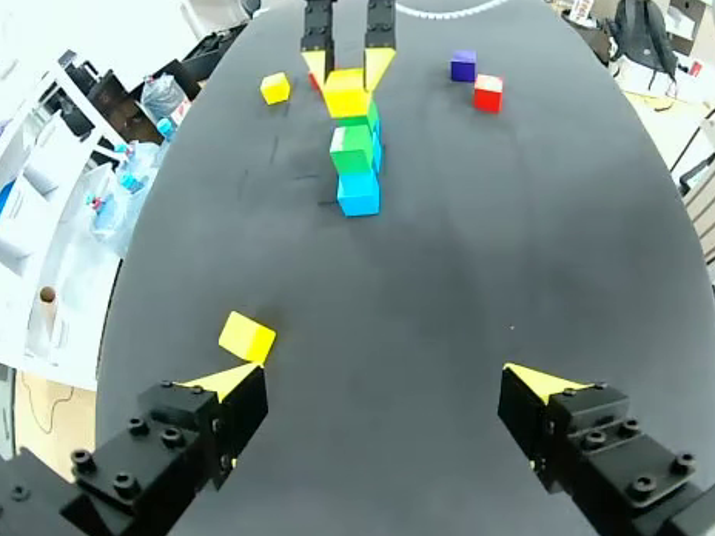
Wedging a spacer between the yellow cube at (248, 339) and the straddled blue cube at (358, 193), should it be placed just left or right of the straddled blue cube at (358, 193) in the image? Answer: left
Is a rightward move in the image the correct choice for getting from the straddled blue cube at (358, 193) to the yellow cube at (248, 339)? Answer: no
